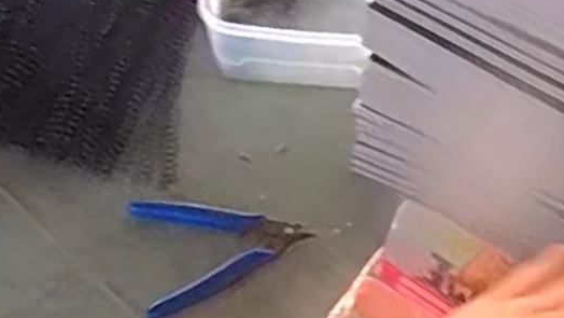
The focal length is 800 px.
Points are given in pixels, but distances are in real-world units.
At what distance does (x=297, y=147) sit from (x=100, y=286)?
0.581 feet

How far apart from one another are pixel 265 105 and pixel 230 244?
13.7 centimetres

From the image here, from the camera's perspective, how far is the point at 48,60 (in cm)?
61.5

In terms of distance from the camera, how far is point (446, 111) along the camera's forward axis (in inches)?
21.95

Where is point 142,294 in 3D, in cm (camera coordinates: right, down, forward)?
(-9.1, 8.9, 52.2)

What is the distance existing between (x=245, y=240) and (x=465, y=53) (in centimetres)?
19.1

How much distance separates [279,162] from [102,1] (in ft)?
0.65

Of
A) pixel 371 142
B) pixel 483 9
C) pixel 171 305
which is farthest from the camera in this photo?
pixel 371 142

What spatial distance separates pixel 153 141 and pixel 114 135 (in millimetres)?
29

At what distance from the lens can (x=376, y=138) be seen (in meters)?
0.57

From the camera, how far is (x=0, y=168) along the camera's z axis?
59.5 centimetres

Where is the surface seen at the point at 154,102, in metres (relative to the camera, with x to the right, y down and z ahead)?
(-0.098, -0.043, 0.616)

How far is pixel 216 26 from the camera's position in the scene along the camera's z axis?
59.9 cm

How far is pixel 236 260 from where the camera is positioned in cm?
53.1

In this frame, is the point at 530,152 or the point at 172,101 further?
the point at 172,101

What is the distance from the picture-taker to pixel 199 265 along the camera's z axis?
527mm

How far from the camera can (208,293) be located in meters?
0.52

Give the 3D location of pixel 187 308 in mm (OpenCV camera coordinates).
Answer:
(-61, 97, 516)

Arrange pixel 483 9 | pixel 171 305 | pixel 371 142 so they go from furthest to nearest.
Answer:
pixel 371 142, pixel 171 305, pixel 483 9

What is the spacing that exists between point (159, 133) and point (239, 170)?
6.7cm

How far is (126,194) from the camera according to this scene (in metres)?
0.57

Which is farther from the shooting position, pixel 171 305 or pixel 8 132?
pixel 8 132
